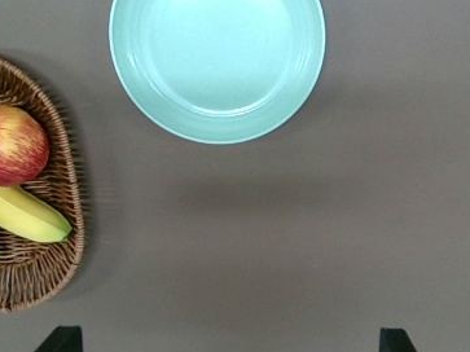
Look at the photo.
Which way do we move the pale mint-green plate @ 218,33 to line it up with the gripper, right or left in the photo?

right

The apple is the target. Which way does the pale mint-green plate @ 218,33 have to move in the image to reach it, right or left?

left

fingertips short of the pale mint-green plate @ 218,33 after moving the gripper 20 centimetres forward? True or false?

true

In the displayed image, does the apple lie down or up relative to the pale mint-green plate @ 218,33?

down

